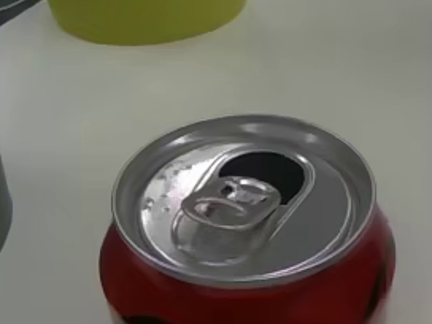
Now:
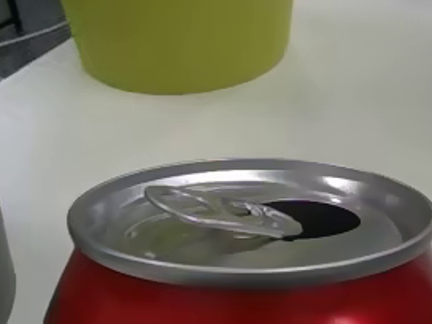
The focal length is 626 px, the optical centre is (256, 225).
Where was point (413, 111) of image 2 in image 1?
[357, 52]
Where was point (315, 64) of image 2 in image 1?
[270, 14]
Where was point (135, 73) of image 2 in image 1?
[105, 26]
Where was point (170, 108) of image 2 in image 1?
[139, 57]
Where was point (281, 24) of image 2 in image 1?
out of view
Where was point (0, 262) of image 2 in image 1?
out of view
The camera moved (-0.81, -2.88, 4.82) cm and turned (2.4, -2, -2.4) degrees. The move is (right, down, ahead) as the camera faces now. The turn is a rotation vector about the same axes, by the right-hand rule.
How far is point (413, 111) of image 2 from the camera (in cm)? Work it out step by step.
Same point in image 1: (357, 52)
Lens distortion: small
With the camera's turn undone = (357, 52) rotated by (-2.4, 2, 2.4) degrees = (385, 84)
Parallax in x = 385 − 413 = -28 px
Pixels from centre = 385 − 256 = 129 px
Depth = (focal length × move right − pixels from centre × move ahead) ÷ parallax = (626 × (-0.81) − 129 × 4.82) ÷ (-28) = (-507.06 − 621.78) ÷ (-28) = -1128.84 ÷ (-28) = 40.3 cm
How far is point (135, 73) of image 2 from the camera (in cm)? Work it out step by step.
Same point in image 1: (105, 26)
Lens distortion: small
With the camera's turn undone = (105, 26) rotated by (-2.4, 2, 2.4) degrees = (137, 50)
Parallax in y = 50 − 73 = -23 px
Pixels from centre = 50 − 225 = -175 px
Depth = (focal length × move down − pixels from centre × move ahead) ÷ parallax = (626 × (-2.88) − (-175) × 4.82) ÷ (-23) = (-1802.88 − (-843.5)) ÷ (-23) = -959.38 ÷ (-23) = 41.7 cm
